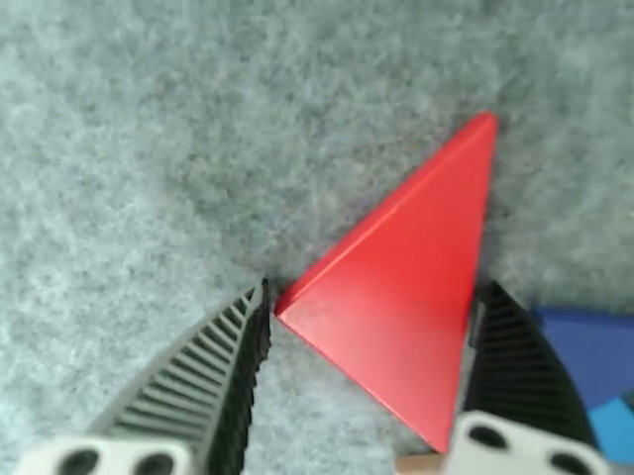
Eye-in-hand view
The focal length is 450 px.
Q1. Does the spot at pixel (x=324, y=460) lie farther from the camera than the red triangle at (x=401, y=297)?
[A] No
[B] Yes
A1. B

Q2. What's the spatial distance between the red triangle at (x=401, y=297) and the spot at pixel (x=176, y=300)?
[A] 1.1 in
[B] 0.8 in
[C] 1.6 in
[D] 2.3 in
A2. D

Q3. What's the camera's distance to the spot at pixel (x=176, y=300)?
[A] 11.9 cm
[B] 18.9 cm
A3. A

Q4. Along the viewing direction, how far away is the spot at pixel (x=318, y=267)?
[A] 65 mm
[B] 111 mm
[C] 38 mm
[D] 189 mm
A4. B

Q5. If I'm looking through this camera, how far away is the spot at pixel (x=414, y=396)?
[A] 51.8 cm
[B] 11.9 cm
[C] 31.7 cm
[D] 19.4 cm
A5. B

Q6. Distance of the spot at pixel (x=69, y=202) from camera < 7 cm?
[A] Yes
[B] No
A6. B

